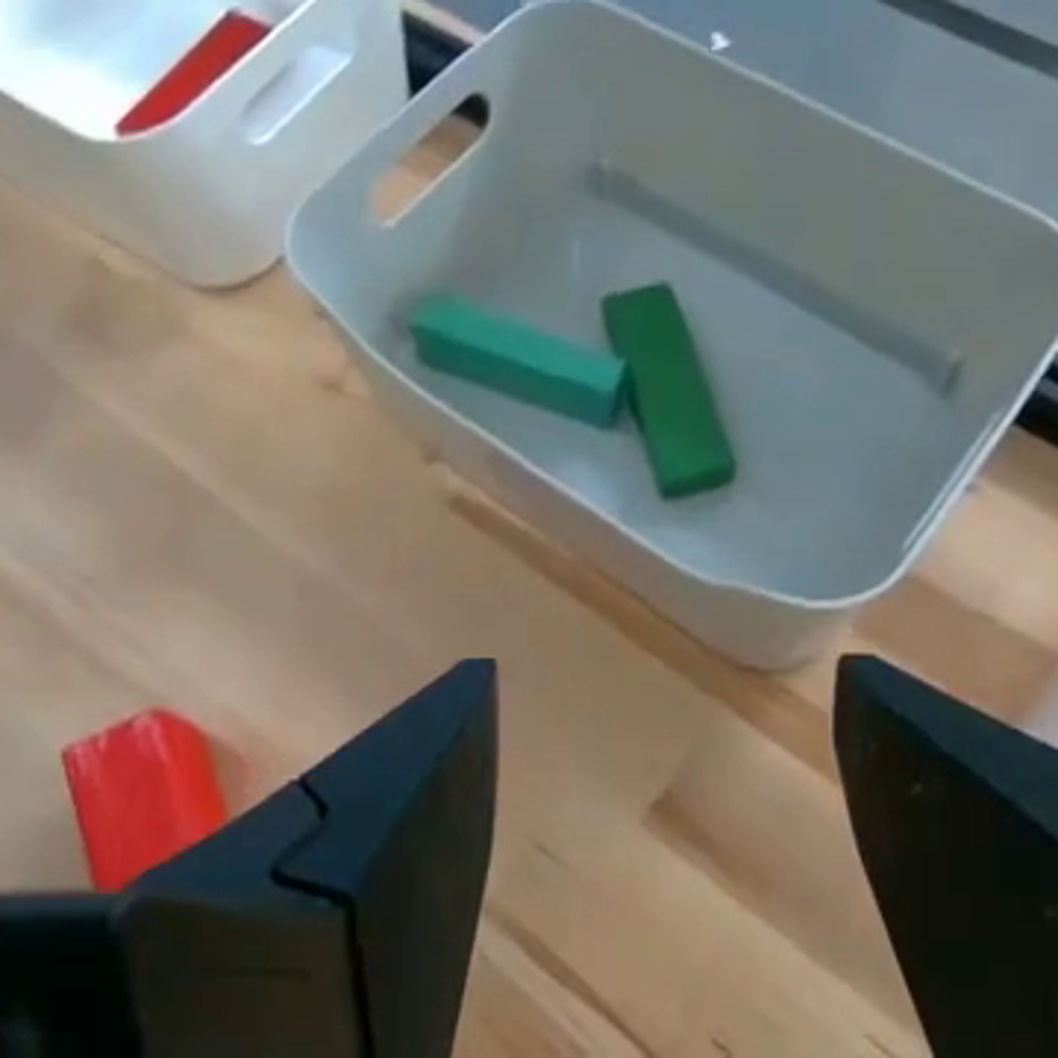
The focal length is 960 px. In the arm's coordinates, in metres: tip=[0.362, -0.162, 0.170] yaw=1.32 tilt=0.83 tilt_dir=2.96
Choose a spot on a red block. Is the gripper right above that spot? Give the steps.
Red block: at (142, 777)
Where the gripper would land: (671, 881)
Offset right in the image ≈ -0.141 m
Offset up in the image ≈ 0.023 m
Image right, in the arm's axes = (cos(yaw), sin(yaw)) = (cos(1.32), sin(1.32)) = (0.248, 0.969)
Image up, in the arm's axes = (-sin(yaw), cos(yaw)) = (-0.969, 0.248)
Move = offset right × image right + offset up × image up = -0.141 × (0.248, 0.969) + 0.023 × (-0.969, 0.248) = (-0.057, -0.131) m
New position = tip + move = (0.362, -0.162) + (-0.057, -0.131) = (0.305, -0.293) m
Distance to move = √((-0.057)² + (-0.131)²) = 0.143 m
Lined up (within 0.02 m)? 0.143 ≥ 0.02, so no
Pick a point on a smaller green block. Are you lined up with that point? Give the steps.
Smaller green block: at (483, 348)
Where the gripper would land: (671, 881)
Offset right in the image ≈ -0.056 m
Offset up in the image ≈ 0.164 m
Image right, in the arm's axes = (cos(yaw), sin(yaw)) = (cos(1.32), sin(1.32)) = (0.248, 0.969)
Image up, in the arm's axes = (-sin(yaw), cos(yaw)) = (-0.969, 0.248)
Move = offset right × image right + offset up × image up = -0.056 × (0.248, 0.969) + 0.164 × (-0.969, 0.248) = (-0.173, -0.014) m
New position = tip + move = (0.362, -0.162) + (-0.173, -0.014) = (0.189, -0.176) m
Distance to move = √((-0.173)² + (-0.014)²) = 0.174 m
Lined up (within 0.02 m)? 0.174 ≥ 0.02, so no
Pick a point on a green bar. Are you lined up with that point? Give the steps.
Green bar: at (650, 339)
Where the gripper would land: (671, 881)
Offset right in the image ≈ -0.001 m
Offset up in the image ≈ 0.173 m
Image right, in the arm's axes = (cos(yaw), sin(yaw)) = (cos(1.32), sin(1.32)) = (0.248, 0.969)
Image up, in the arm's axes = (-sin(yaw), cos(yaw)) = (-0.969, 0.248)
Move = offset right × image right + offset up × image up = -0.001 × (0.248, 0.969) + 0.173 × (-0.969, 0.248) = (-0.168, 0.042) m
New position = tip + move = (0.362, -0.162) + (-0.168, 0.042) = (0.194, -0.120) m
Distance to move = √((-0.168)² + 0.042²) = 0.173 m
Lined up (within 0.02 m)? 0.173 ≥ 0.02, so no
